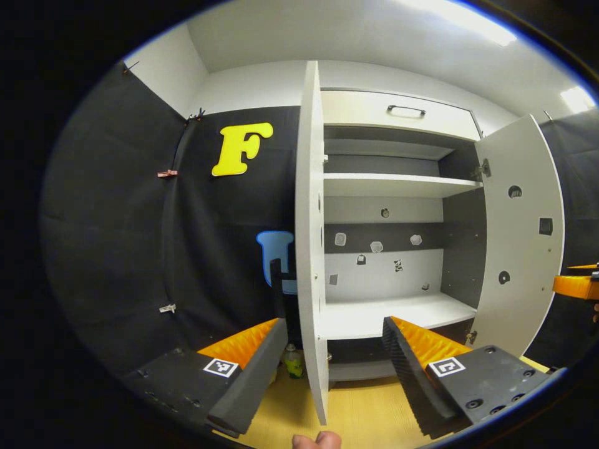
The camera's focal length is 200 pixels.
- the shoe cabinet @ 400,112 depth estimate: 38.4 centimeters
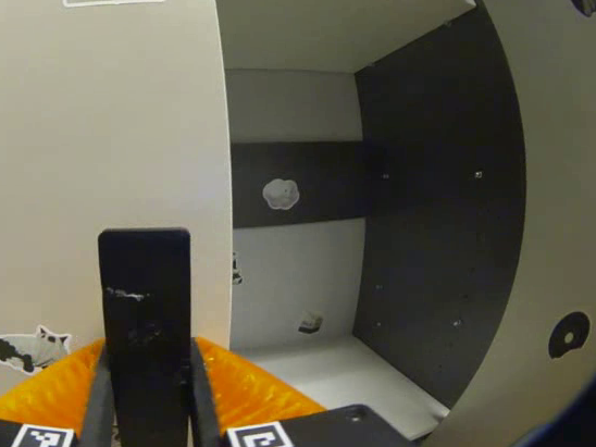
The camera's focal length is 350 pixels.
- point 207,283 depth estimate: 14.6 centimeters
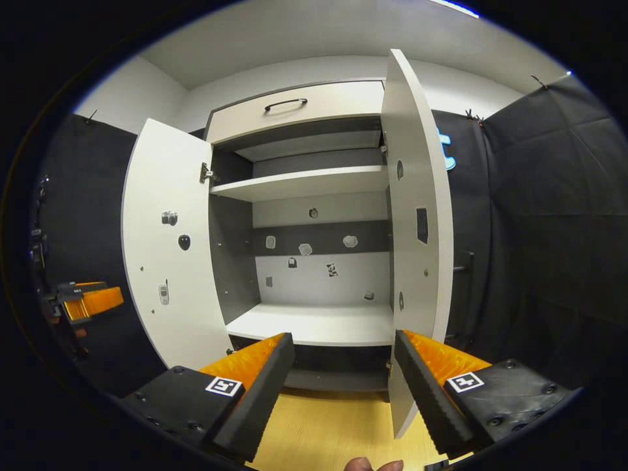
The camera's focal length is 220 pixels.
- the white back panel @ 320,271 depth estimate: 70.2 centimeters
